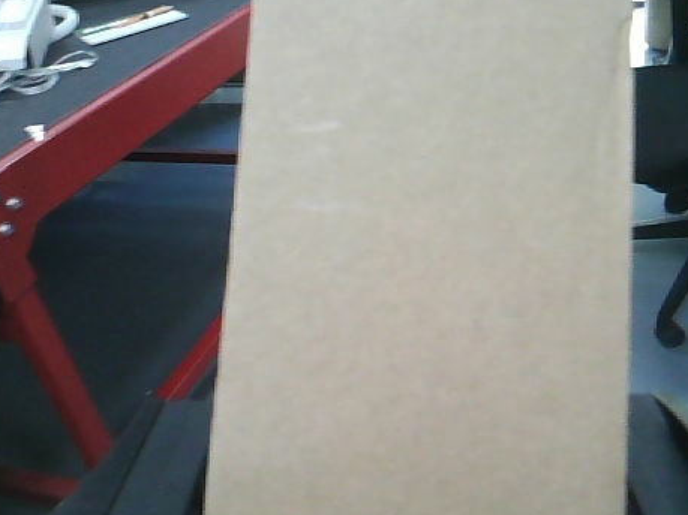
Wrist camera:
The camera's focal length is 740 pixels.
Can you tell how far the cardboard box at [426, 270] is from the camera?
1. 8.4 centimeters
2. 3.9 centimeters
1. 8.4 centimeters
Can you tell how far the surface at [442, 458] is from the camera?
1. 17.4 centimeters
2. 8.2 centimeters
2. 8.2 centimeters
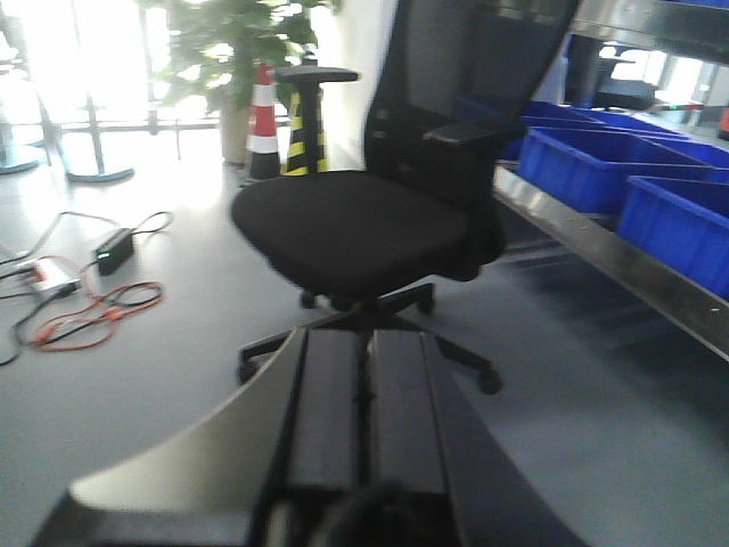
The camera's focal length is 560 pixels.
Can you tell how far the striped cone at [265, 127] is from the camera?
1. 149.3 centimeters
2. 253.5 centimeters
2. 253.5 centimeters
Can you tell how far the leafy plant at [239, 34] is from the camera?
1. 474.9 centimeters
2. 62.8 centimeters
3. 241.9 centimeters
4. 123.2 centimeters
3. 241.9 centimeters
